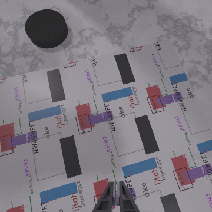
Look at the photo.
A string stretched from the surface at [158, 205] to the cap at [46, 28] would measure 22.5 cm.
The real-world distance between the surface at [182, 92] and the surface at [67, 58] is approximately 13.9 cm.
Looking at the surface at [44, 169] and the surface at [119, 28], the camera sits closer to the surface at [44, 169].
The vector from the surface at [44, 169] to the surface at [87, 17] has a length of 18.9 cm.
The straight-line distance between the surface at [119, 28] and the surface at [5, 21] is 14.4 cm.
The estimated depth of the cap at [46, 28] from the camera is 23.1 cm.
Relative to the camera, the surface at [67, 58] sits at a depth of 23.2 cm.
